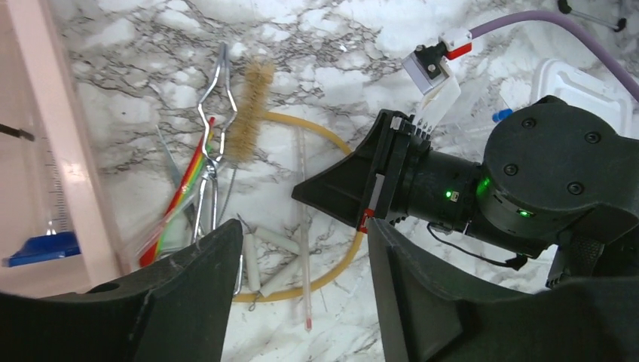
If I want to set a napkin beside the blue-based vial seen at <41, 249> on the side away from the rainbow strip seen at <181, 192>, which side of the blue-based vial seen at <41, 249> is that in the image, right or left?
left
If the gripper's shell got scuffed by the bristle brush seen at <249, 113>, which side, right or left in the camera's view, would the scuff least likely be on?
right
Picture a shutter sliding down over the image from the top. Which gets covered first: the blue-based vial seen at <41, 249> or the rainbow strip seen at <181, 192>?
the rainbow strip
If a hook dragged the pink tub seen at <60, 151> horizontally until it reached the nearer side edge of the picture, would it move right or left?
left
A point one quarter of the way from the blue-based vial seen at <41, 249> toward the bristle brush seen at <249, 113> lies on which side of the blue-based vial seen at <41, 249>, right or left?
right
